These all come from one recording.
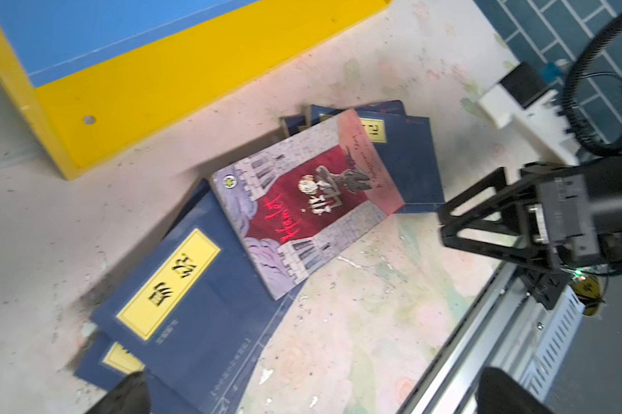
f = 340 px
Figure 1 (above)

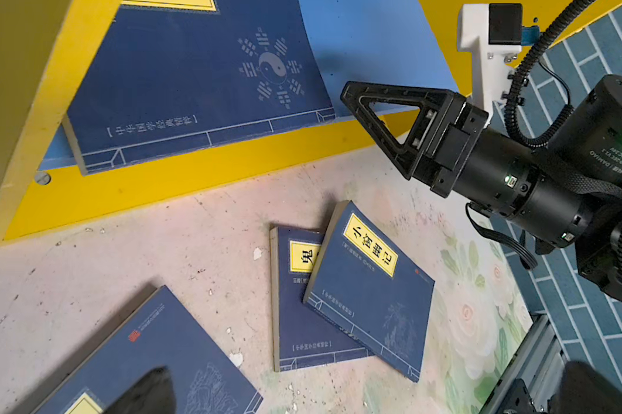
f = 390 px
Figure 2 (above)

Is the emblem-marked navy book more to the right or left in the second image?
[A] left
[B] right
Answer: [A] left
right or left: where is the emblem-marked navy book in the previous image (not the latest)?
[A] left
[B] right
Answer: [A] left
